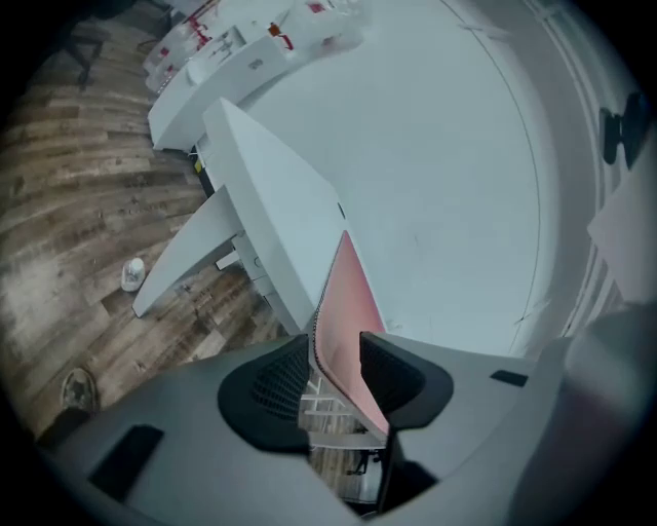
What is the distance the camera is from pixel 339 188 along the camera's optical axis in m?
0.735

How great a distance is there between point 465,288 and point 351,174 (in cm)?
104.1

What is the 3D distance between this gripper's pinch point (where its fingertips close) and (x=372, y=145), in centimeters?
82.5

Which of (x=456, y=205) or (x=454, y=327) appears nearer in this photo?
(x=456, y=205)

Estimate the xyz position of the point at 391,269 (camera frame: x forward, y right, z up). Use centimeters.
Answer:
(86.8, 35.6, -5.5)

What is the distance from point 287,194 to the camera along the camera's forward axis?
5.70 inches

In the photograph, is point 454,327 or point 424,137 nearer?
point 424,137

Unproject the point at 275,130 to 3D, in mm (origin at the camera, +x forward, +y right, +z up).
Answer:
(644, -285, 672)

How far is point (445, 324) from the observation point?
99.1 centimetres

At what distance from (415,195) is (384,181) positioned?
0.176 m

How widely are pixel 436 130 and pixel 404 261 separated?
727mm

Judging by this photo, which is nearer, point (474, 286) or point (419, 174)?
point (419, 174)

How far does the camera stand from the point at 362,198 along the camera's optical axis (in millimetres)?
742

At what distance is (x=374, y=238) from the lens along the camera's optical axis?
81.2cm

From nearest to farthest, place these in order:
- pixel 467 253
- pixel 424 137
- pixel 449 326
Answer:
pixel 424 137
pixel 467 253
pixel 449 326

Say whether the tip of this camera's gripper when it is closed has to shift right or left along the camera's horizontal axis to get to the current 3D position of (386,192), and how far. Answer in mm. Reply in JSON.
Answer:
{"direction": "right", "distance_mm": 272}

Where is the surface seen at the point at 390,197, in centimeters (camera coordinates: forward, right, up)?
(72.2, 30.3, 31.5)

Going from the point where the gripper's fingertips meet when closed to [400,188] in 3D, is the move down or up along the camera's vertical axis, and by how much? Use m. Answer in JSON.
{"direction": "up", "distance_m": 0.413}

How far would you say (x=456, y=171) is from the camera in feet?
2.016

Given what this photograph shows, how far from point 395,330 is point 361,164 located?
1034 mm

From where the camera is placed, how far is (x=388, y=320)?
1.009 metres

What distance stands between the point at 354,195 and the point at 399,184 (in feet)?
0.772

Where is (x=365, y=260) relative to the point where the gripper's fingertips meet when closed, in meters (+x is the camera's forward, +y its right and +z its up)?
(0.752, 0.192, 0.052)

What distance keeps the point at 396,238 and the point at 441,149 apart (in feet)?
1.757

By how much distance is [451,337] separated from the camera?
1.042 meters

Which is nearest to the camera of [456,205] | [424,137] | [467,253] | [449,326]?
[424,137]

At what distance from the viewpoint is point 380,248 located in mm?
828
